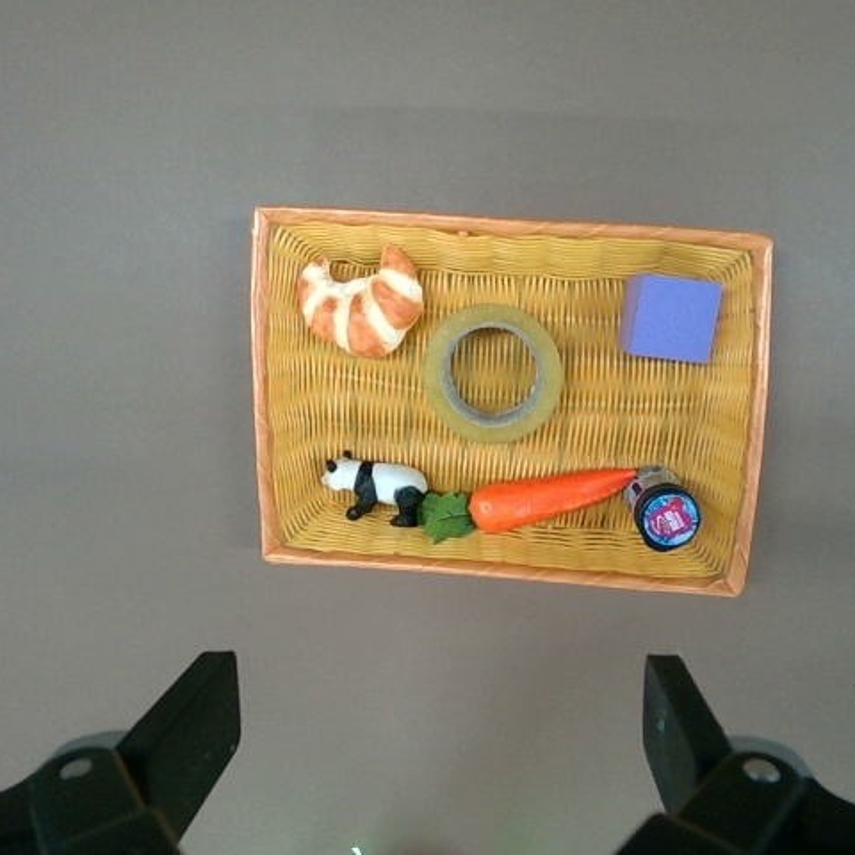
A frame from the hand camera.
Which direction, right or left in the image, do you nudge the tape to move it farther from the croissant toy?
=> right
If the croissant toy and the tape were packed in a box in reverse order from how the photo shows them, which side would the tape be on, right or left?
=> left
